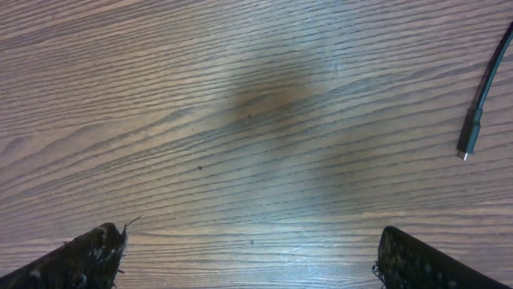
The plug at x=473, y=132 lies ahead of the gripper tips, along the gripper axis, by 12 cm.
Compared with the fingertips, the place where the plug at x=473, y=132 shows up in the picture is higher.
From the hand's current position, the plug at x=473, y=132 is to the right.
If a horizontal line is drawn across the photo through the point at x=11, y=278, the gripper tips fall above it.
